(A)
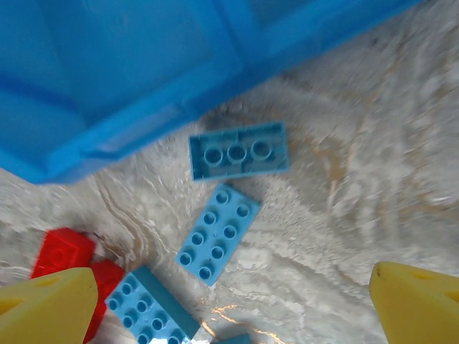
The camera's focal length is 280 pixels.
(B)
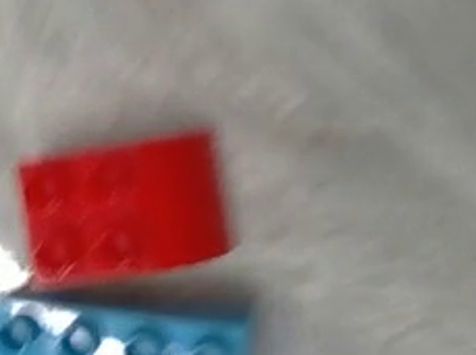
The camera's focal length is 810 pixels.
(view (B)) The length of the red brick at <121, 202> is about 49 mm.
